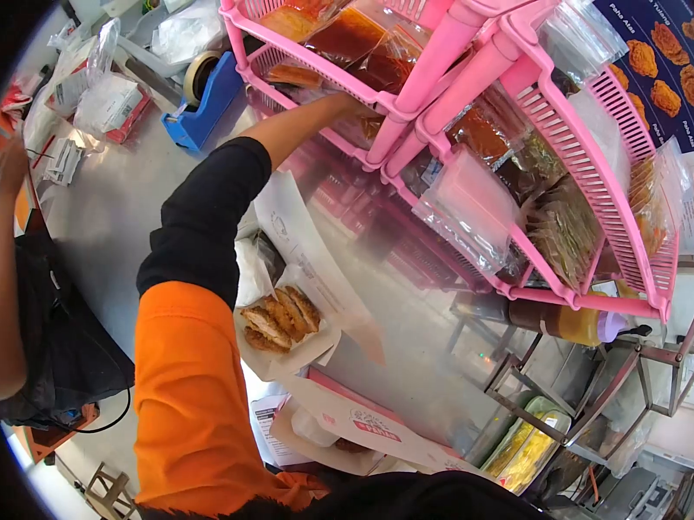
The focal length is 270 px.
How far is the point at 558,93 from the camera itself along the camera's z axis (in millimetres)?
92

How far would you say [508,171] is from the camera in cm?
26.7

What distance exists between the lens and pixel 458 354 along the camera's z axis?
4.662 ft

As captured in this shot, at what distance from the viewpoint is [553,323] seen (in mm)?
312

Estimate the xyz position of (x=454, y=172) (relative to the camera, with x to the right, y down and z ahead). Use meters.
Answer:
(0.092, -0.077, 0.210)

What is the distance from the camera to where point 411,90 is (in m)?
0.180

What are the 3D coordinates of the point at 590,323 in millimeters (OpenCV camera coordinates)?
(331, 89, 241)

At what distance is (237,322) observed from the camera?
1.221 ft

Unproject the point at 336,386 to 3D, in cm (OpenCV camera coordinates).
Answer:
(-1.9, 18.5, 36.0)

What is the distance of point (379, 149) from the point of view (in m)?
0.303

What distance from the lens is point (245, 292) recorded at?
331 millimetres

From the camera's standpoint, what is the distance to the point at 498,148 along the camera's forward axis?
25.7 cm
